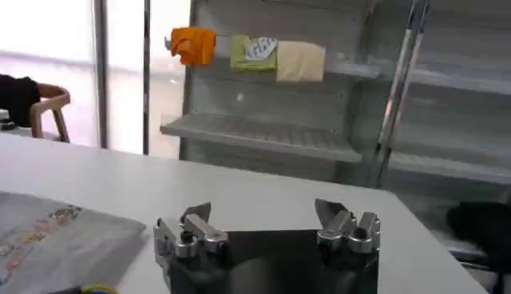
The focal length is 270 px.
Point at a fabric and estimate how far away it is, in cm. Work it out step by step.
Position in the image: (300, 55)
Edge pixels: (277, 61), (324, 61)
Size in the image = 324 − 277 = 47 px
True size ≈ 18.8 cm
Depth = focal length × true size / size in the image = 270 × 18.8 / 47 = 108.0 cm
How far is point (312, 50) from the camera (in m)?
1.047
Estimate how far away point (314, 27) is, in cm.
137.1
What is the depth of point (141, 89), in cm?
177.1
